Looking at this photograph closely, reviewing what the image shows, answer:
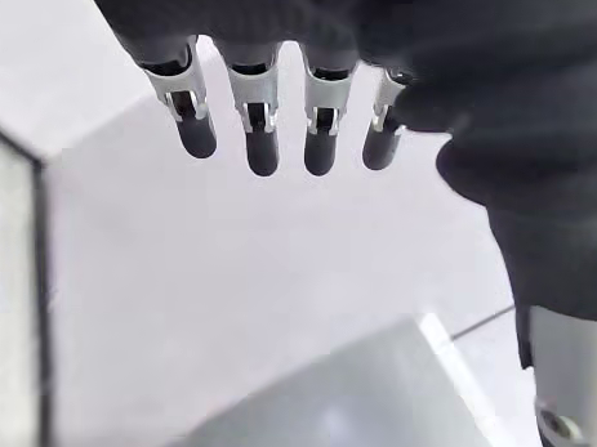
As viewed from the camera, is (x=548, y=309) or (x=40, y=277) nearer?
(x=548, y=309)

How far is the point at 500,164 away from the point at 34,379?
1.10 metres

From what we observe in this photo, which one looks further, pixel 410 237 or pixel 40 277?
pixel 40 277

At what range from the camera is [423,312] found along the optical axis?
0.72m

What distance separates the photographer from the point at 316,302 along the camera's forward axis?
2.706 ft

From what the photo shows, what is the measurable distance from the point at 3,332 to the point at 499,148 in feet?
3.63

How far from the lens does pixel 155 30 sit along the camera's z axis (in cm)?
9.3

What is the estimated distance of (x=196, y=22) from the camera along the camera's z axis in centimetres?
8.9

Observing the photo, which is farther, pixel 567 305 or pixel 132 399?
pixel 132 399

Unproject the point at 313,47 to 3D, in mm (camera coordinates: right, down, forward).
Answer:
(4, -42, 93)

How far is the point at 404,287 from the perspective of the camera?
76.4cm

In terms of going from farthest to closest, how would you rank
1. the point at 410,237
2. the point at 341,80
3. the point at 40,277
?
the point at 40,277 → the point at 410,237 → the point at 341,80

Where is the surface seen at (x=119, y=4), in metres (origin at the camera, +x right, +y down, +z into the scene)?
(-0.037, -0.046, 0.087)

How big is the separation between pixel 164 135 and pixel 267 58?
1.26 metres

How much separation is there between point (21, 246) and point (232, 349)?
2.144 feet

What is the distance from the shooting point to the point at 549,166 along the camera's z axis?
0.06 meters

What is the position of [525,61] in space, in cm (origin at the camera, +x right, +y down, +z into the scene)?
(3.0, -2.2, 4.9)

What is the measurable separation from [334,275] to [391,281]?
125 millimetres

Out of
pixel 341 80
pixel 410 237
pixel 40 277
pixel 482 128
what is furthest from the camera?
pixel 40 277

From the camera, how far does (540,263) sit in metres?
0.06

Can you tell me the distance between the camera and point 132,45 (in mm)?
103

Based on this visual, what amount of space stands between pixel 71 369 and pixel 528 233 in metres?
1.14

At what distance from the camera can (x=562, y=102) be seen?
4.7 cm
